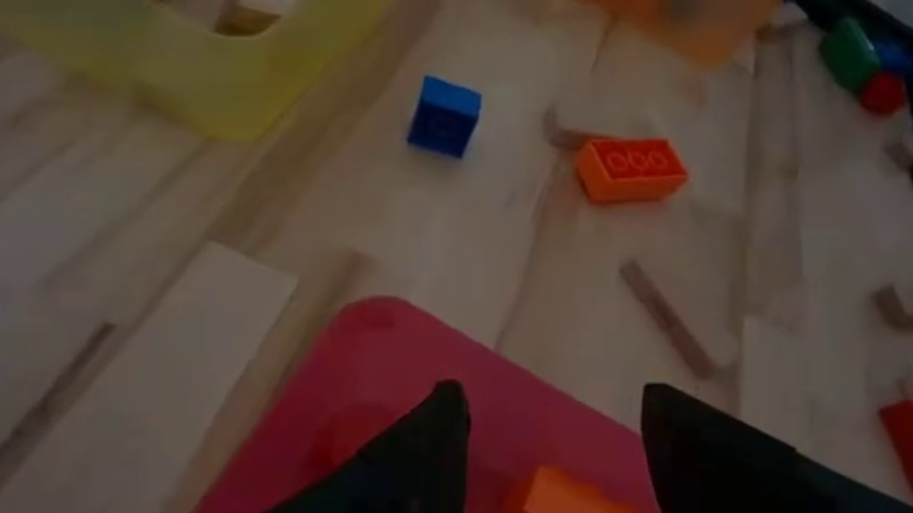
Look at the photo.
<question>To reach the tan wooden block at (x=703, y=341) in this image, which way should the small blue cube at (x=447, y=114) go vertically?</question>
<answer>down</answer>
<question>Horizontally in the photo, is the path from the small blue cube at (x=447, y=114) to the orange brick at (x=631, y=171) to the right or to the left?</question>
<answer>right</answer>
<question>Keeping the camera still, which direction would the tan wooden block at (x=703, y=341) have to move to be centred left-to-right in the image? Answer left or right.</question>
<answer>left</answer>
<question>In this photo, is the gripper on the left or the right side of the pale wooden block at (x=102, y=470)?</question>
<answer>right</answer>
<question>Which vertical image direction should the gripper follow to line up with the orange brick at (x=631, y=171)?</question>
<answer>up</answer>
